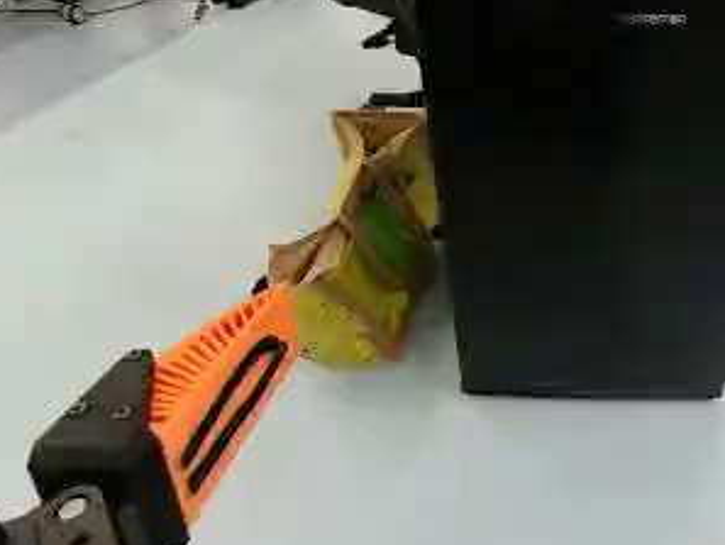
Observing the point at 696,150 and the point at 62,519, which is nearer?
the point at 62,519

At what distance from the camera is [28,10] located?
2.50 meters

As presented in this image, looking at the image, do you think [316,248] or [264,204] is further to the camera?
[264,204]

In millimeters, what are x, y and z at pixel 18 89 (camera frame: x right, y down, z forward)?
(-1055, -590, 2079)

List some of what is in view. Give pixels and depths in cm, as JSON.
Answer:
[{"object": "fridge", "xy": [652, 174], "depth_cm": 61.0}, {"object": "paper bag", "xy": [364, 267], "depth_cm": 109.1}]

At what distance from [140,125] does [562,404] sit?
4.638 feet

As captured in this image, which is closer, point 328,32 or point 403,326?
point 403,326

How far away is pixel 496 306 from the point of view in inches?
33.77

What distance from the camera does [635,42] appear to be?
0.49 meters

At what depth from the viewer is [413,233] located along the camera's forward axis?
3.997 feet

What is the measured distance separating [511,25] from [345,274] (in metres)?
0.61

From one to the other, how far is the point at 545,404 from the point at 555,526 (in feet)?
0.64

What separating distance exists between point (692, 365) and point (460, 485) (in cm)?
41.5

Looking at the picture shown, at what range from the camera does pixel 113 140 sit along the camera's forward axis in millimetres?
1785

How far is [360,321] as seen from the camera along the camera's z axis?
108.7cm

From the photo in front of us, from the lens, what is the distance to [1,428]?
4.042 feet

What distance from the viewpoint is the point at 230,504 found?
1044 mm

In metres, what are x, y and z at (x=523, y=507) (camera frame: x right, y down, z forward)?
(0.249, 0.358, 0.925)
